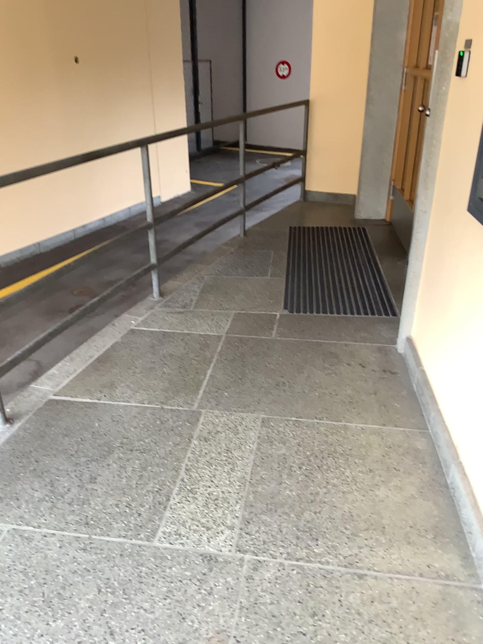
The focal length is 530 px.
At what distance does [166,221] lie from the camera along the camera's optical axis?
3365 mm

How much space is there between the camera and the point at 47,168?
7.17ft

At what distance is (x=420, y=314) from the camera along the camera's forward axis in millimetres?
2229

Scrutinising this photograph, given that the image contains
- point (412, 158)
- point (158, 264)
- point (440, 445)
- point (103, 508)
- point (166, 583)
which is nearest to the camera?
point (166, 583)

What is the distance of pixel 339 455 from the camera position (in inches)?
77.7

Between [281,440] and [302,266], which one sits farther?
[302,266]

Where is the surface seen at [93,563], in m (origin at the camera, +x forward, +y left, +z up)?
(1.56, 0.43, -0.72)

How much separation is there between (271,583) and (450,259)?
4.53 ft

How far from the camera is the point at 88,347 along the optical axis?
8.91 ft

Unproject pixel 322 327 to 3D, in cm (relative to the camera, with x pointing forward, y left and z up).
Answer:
(291, -45, -7)

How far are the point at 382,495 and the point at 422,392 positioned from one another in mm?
532

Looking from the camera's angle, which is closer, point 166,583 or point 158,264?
point 166,583

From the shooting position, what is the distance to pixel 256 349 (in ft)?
8.85

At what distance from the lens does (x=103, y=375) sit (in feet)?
8.20

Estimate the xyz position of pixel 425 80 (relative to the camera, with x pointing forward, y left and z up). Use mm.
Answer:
(3904, -1352, 1716)

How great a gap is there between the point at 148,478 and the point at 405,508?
2.86 feet

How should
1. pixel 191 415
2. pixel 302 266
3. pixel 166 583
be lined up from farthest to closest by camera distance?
pixel 302 266 → pixel 191 415 → pixel 166 583

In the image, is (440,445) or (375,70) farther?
(375,70)

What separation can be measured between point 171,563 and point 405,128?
3.63m

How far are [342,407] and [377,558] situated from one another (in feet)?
2.47

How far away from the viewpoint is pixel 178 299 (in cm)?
325

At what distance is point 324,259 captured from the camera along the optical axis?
152 inches

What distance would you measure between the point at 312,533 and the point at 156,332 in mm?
1523
